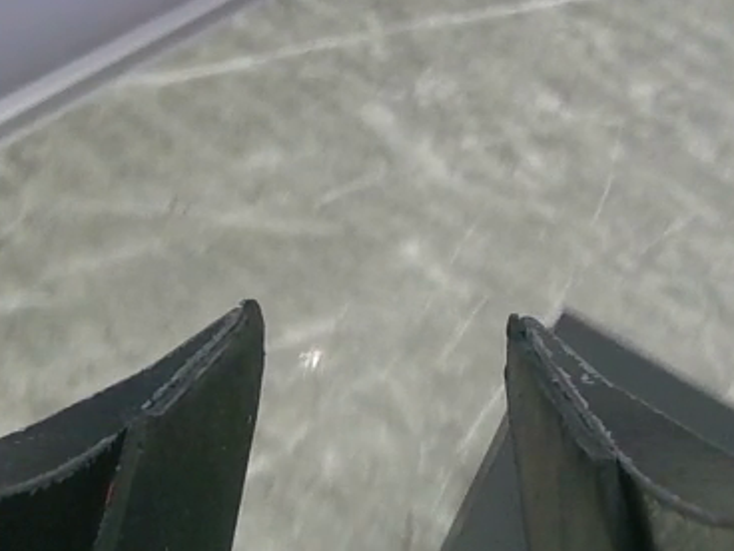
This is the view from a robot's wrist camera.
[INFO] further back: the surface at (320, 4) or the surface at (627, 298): the surface at (320, 4)
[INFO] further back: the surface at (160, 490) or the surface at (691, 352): the surface at (691, 352)
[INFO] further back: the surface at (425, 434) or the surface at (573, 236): the surface at (573, 236)
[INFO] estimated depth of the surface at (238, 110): 12.4 inches
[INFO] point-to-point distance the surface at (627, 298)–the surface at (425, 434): 4.1 inches
